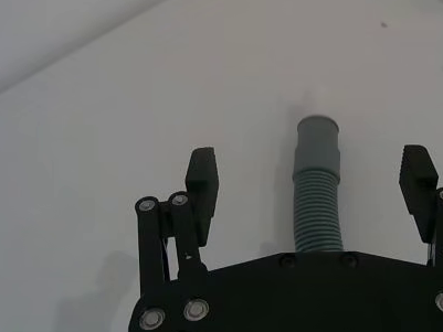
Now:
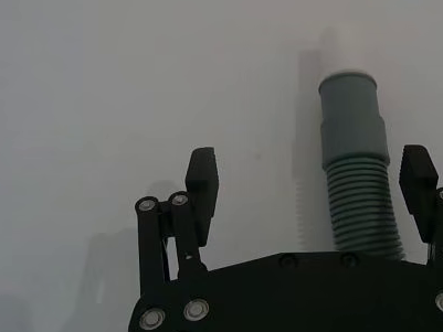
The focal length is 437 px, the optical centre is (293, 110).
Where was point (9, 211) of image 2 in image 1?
[78, 201]
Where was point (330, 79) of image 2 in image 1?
[306, 119]
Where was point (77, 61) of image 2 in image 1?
[136, 106]
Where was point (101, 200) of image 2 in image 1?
[140, 197]
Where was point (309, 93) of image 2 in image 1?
[295, 133]
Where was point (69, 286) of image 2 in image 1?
[111, 251]
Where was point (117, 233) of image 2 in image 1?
hidden
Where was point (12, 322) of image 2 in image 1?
[71, 272]
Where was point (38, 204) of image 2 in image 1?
[97, 197]
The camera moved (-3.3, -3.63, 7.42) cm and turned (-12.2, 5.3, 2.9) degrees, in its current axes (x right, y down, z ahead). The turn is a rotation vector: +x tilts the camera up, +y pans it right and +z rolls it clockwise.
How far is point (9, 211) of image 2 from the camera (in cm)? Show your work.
Match in image 1: (78, 201)
Lens distortion: too large to triangulate
Depth ~ 18.4 cm
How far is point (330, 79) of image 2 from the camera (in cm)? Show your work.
Match in image 1: (306, 119)
Lens distortion: small
Without the rotation = (306, 119) rotated by (12.2, -5.3, -2.9) degrees = (263, 25)
Shift in x = 263 - 330 = -67 px
Pixels from centre = 263 - 293 = -30 px
Depth = (focal length * move right - pixels from centre * move ahead) / shift = (437 * (-3.3) - (-30) * 7.42) / (-67) = (-1442.1 - (-222.6)) / (-67) = -1219.5 / (-67) = 18.2 cm
